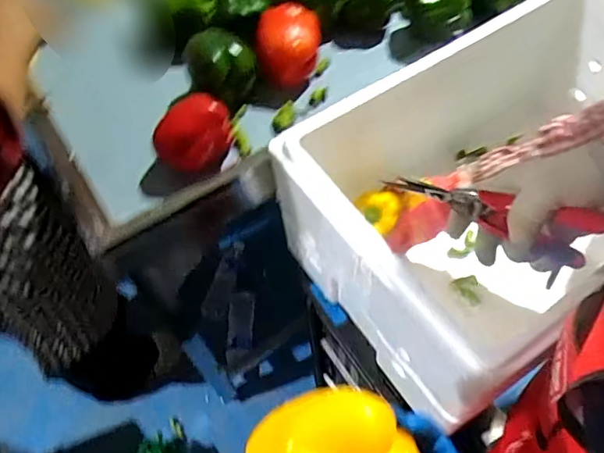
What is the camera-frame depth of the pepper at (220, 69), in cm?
68.3
